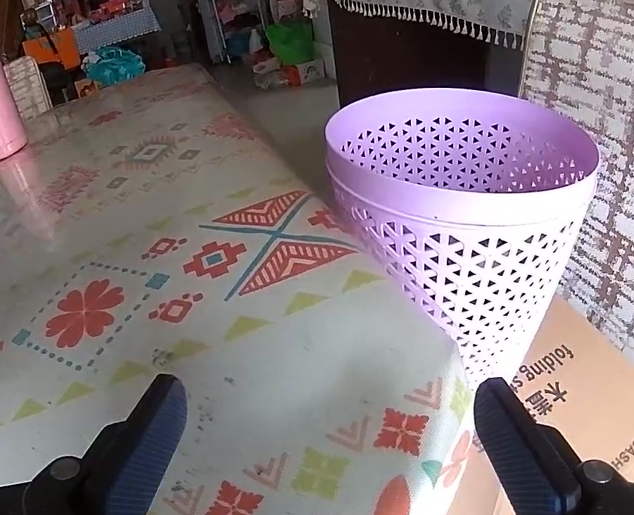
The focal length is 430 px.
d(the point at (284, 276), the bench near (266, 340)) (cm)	4
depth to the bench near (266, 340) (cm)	20
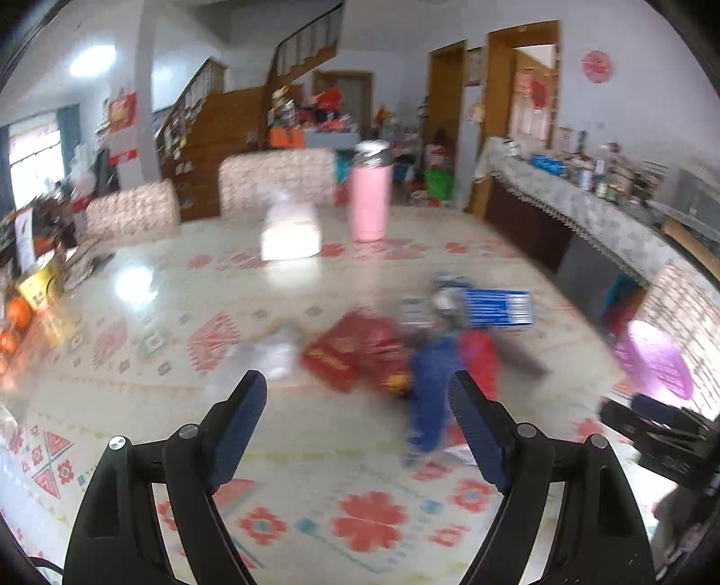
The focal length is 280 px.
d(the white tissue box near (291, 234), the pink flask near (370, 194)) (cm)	16
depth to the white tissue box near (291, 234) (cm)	44
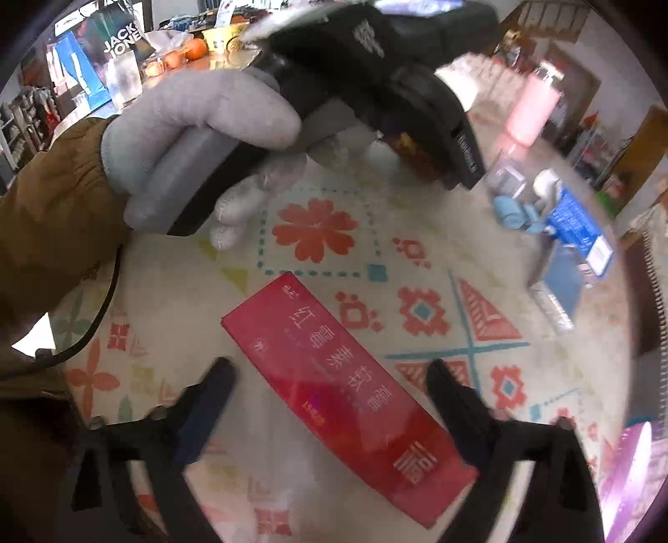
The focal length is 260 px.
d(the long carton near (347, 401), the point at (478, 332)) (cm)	9
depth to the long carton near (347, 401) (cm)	10
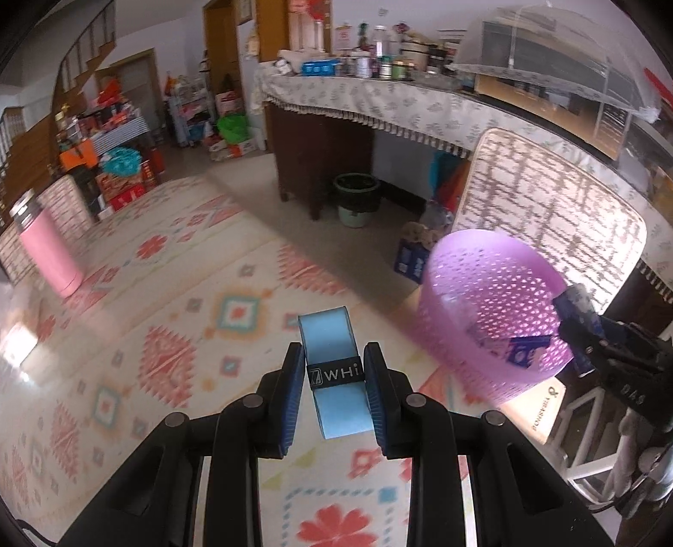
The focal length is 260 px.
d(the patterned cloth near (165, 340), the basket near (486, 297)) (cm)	44
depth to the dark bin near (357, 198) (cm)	138
